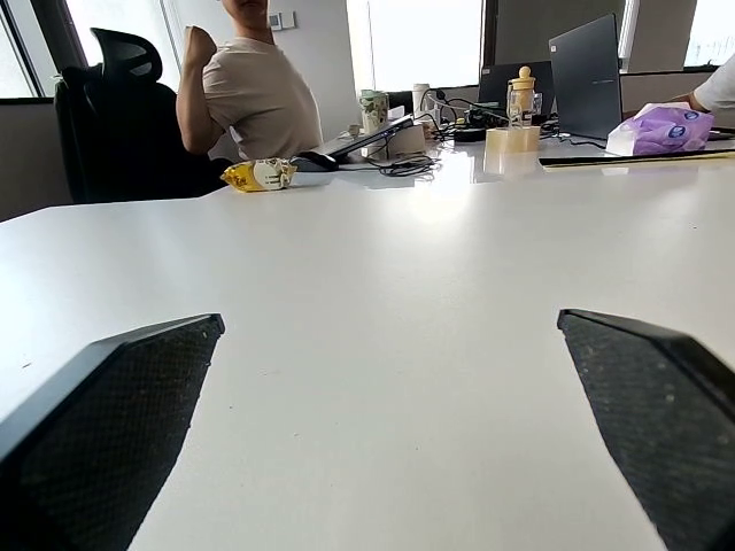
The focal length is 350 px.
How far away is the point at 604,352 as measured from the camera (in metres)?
0.08

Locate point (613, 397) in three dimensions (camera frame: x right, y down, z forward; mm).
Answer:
(50, 21, 75)

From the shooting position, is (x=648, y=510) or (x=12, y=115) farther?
(x=12, y=115)

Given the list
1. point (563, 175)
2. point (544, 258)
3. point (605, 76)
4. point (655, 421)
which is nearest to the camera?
point (655, 421)

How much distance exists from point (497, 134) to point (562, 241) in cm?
53.9

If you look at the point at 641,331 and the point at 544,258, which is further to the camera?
the point at 544,258

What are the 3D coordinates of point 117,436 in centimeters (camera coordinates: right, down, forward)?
(-4.6, 2.4, 6.1)

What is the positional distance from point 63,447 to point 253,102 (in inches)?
43.15

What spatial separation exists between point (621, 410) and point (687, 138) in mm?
664

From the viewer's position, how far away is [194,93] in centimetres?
90.5

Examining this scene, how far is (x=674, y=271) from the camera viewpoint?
219 mm

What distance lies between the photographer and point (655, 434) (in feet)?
0.20

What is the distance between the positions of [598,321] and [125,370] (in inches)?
3.90

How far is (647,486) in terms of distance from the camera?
0.06 meters

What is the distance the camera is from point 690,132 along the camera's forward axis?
1.697 ft

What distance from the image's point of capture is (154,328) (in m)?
0.08

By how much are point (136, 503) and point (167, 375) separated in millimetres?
24

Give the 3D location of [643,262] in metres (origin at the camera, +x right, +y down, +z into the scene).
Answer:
(0.176, -0.024, 0.233)

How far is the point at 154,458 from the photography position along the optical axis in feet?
0.23

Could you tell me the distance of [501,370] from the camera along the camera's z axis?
0.497 feet

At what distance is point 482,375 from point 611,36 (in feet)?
2.57

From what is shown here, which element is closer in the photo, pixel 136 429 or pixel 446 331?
pixel 136 429

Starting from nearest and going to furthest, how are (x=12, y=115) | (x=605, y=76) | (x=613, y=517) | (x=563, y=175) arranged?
(x=613, y=517) < (x=563, y=175) < (x=605, y=76) < (x=12, y=115)
